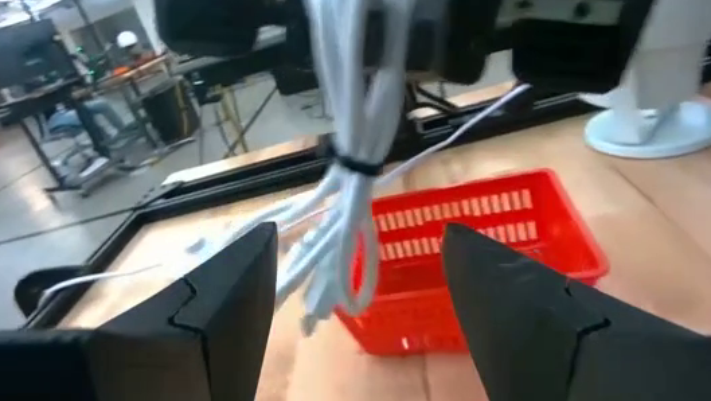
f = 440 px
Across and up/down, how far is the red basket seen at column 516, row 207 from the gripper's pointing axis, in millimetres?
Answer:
The gripper should go 168 millimetres right and 118 millimetres down.
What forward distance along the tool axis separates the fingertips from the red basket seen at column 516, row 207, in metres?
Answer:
The red basket seen at column 516, row 207 is 0.267 metres ahead.
